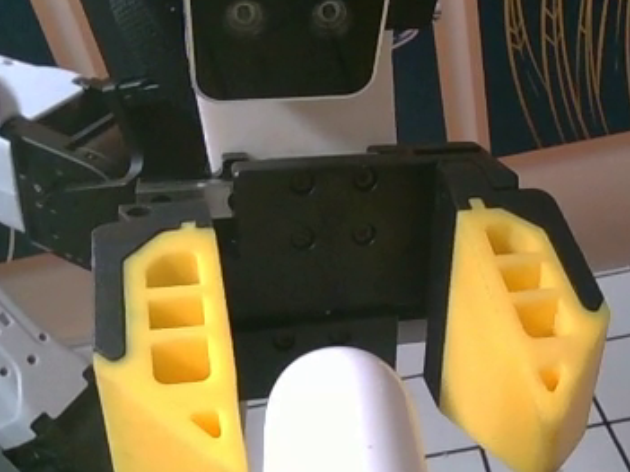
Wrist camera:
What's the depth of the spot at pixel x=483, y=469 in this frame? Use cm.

52.2cm

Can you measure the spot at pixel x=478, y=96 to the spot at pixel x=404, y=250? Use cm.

55.9cm

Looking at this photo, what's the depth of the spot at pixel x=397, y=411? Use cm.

8.9cm

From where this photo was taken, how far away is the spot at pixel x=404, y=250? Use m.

0.186m

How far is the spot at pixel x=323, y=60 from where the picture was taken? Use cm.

16.0cm

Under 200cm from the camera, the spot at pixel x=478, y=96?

Yes

